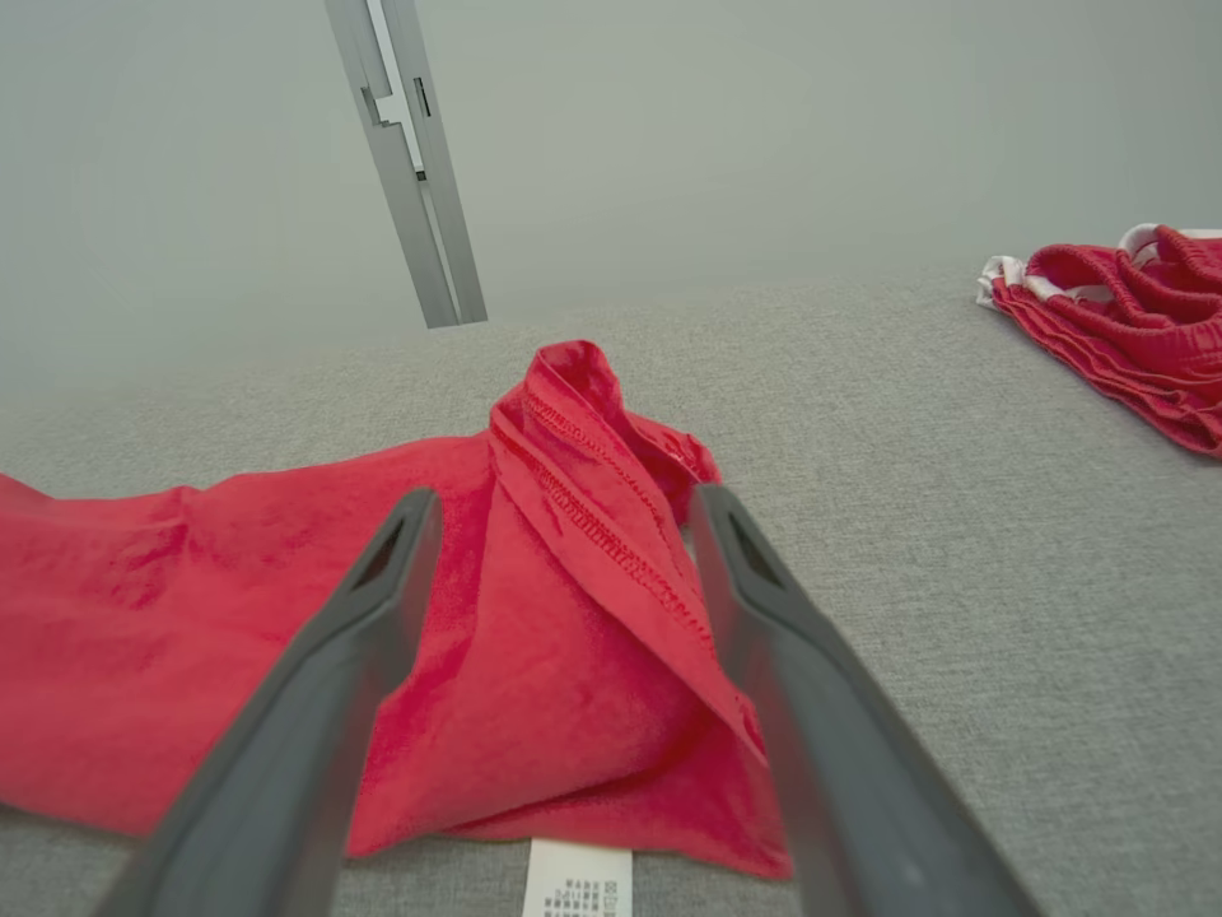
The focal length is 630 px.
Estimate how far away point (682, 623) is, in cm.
15.9
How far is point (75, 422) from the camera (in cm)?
40.8
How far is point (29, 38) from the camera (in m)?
0.599
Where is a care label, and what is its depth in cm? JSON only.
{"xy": [579, 876], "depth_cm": 15.2}
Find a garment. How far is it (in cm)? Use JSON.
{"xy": [1197, 320], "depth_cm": 24.7}
